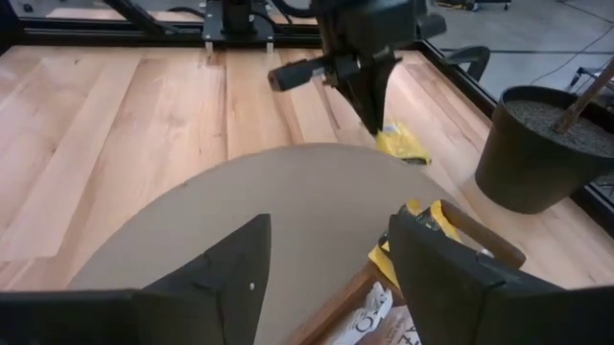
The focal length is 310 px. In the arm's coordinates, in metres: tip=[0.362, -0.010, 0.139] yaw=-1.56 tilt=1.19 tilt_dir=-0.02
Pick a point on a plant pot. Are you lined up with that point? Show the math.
Plant pot: at (533, 171)
Spot straight below the gripper: (308, 338)
Offset right in the image ≈ 0.213 m
Offset up in the image ≈ 0.151 m
Image right, in the arm's axes = (cos(yaw), sin(yaw)) = (cos(-1.56), sin(-1.56)) = (0.011, -1.000)
Image up, in the arm's axes = (-sin(yaw), cos(yaw)) = (1.000, 0.011)
Move = offset right · image right + offset up · image up = 0.213 · (0.011, -1.000) + 0.151 · (1.000, 0.011) = (0.153, -0.211) m
Goal = tip + move = (0.362, -0.010) + (0.153, -0.211) = (0.515, -0.221) m
Distance to move = √(0.153² + (-0.211)²) = 0.261 m
Lined up (within 0.02 m)? 0.261 ≥ 0.02, so no
